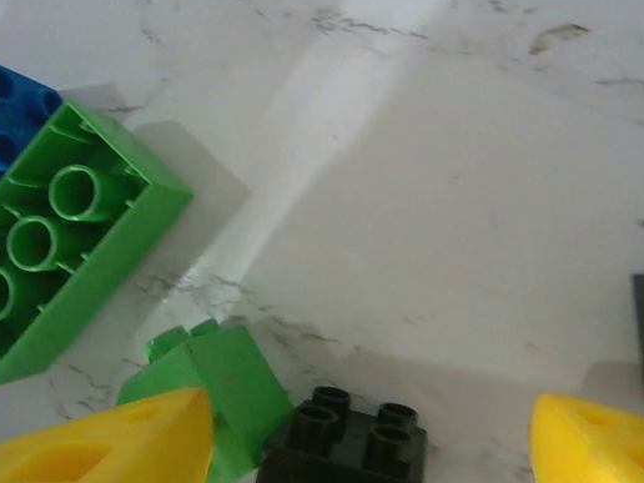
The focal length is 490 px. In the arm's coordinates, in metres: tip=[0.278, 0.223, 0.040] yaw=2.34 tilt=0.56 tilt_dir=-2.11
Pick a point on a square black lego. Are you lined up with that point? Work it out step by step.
Square black lego: at (338, 464)
Going straight down, the gripper lands at: (387, 390)
Error right in the image ≈ -0.005 m
Error up in the image ≈ -0.008 m
Image right, in the arm's axes = (cos(yaw), sin(yaw)) = (cos(2.34), sin(2.34)) = (-0.696, 0.718)
Image up, in the arm's axes = (-sin(yaw), cos(yaw)) = (-0.718, -0.696)
Move = error right * image right + error up * image up = -0.005 * (-0.696, 0.718) + (-0.008) * (-0.718, -0.696) = (0.009, 0.002) m
New position = tip + move = (0.278, 0.223) + (0.009, 0.002) = (0.287, 0.225) m
Distance to move = sqrt(0.009^2 + 0.002^2) = 0.009 m
Lined up (within 0.02 m)? 0.009 < 0.02, so yes
